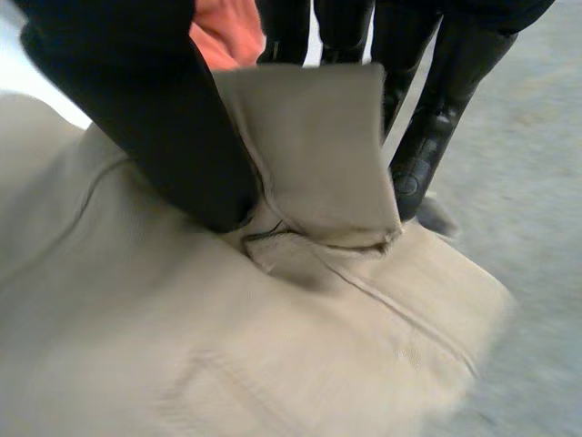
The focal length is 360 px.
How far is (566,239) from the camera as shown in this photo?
0.476m

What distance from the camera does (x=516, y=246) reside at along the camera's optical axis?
0.503m

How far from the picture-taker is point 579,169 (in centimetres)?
50.4

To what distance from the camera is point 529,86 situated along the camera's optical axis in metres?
0.595

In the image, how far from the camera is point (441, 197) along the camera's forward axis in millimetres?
589

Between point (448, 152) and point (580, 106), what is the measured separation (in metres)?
0.193

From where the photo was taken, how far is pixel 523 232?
0.506 m

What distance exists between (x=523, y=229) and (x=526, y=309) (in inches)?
4.44

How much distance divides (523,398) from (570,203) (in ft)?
0.880

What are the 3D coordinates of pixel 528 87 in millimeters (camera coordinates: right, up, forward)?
(403, 214, 594)

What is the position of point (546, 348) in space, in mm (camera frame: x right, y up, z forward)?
(319, -164, 439)

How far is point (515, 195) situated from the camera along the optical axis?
53.3cm

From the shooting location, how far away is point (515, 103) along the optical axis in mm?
594

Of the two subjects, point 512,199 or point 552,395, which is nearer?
point 552,395

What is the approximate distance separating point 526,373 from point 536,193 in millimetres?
251

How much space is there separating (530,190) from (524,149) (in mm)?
73

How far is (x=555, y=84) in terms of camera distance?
57.5 centimetres

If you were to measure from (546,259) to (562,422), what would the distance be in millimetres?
195

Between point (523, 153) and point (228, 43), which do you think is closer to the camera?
point (228, 43)

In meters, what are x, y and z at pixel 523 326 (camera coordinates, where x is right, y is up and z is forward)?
(0.305, -0.143, 0.460)
